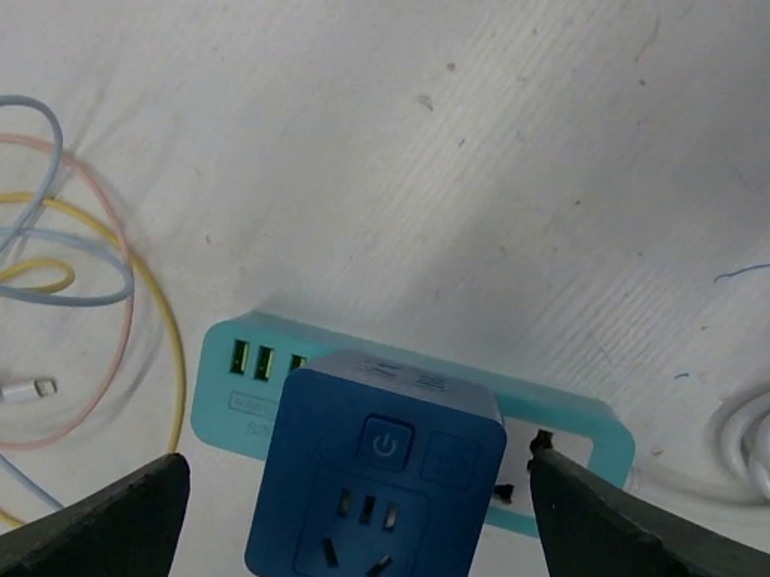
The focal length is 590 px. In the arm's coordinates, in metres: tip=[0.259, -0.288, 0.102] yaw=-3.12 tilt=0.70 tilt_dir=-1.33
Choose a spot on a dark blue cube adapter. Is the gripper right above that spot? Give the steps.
Dark blue cube adapter: pixel (381, 468)
Spot straight below the gripper: (360, 458)
Offset right in the image: about 0.005 m
Offset up in the image: about -0.002 m
Image right, in the arm's axes = (cos(yaw), sin(yaw)) = (cos(-3.12), sin(-3.12)) = (-1.000, -0.022)
Image up, in the arm's axes = (-sin(yaw), cos(yaw)) = (0.022, -1.000)
Move = offset right * image right + offset up * image up = 0.005 * (-1.000, -0.022) + (-0.002) * (0.022, -1.000) = (-0.005, 0.002) m
Target = tip + move = (0.259, -0.288) + (-0.005, 0.002) = (0.254, -0.286) m
Length of the move = sqrt((-0.005)^2 + 0.002^2) = 0.005 m
Lined up (within 0.02 m)? 0.005 < 0.02, so yes
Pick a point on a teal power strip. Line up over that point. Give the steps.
Teal power strip: pixel (252, 349)
Spot straight below the gripper: (360, 458)
Offset right in the image: about -0.053 m
Offset up in the image: about 0.018 m
Image right, in the arm's axes = (cos(yaw), sin(yaw)) = (cos(-3.12), sin(-3.12)) = (-1.000, -0.022)
Image up, in the arm's axes = (-sin(yaw), cos(yaw)) = (0.022, -1.000)
Move = offset right * image right + offset up * image up = -0.053 * (-1.000, -0.022) + 0.018 * (0.022, -1.000) = (0.053, -0.017) m
Target = tip + move = (0.259, -0.288) + (0.053, -0.017) = (0.312, -0.305) m
Length of the move = sqrt(0.053^2 + (-0.017)^2) = 0.056 m
Lined up to begin with (within 0.02 m)? 0.056 >= 0.02, so no
